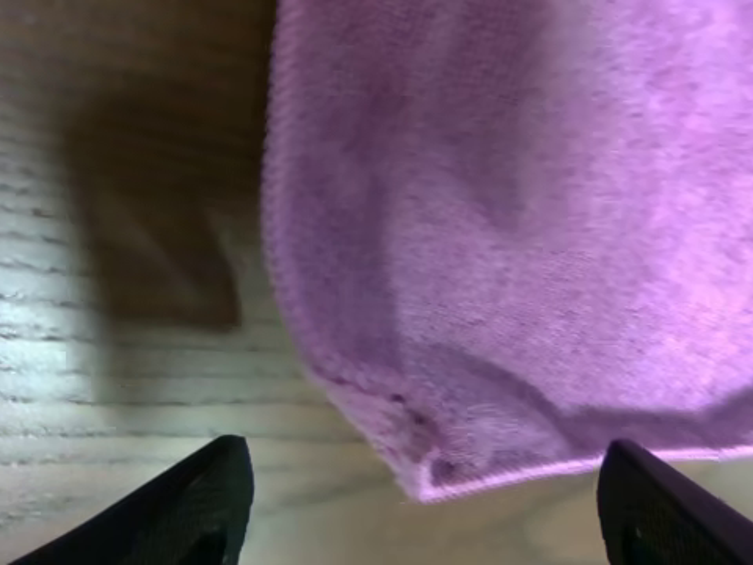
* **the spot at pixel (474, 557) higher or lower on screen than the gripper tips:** lower
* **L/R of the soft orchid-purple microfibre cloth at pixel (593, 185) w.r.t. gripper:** right
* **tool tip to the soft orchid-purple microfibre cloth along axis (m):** 0.073
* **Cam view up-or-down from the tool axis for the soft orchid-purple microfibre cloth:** up
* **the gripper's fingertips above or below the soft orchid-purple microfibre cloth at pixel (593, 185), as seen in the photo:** below
